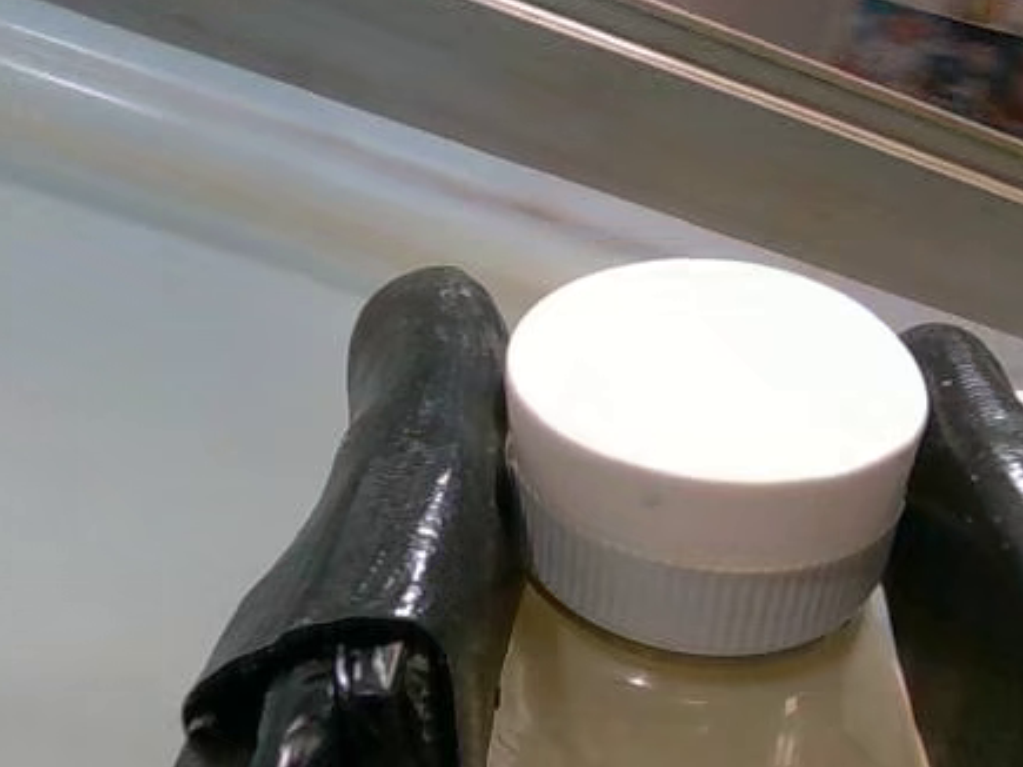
The white ribbed screw cap sits 2.8 inches from the camera.
Width-wise, the white ribbed screw cap comes in at 1.2 inches.
The distance from the camera to the bottle comes out to 3.1 inches.
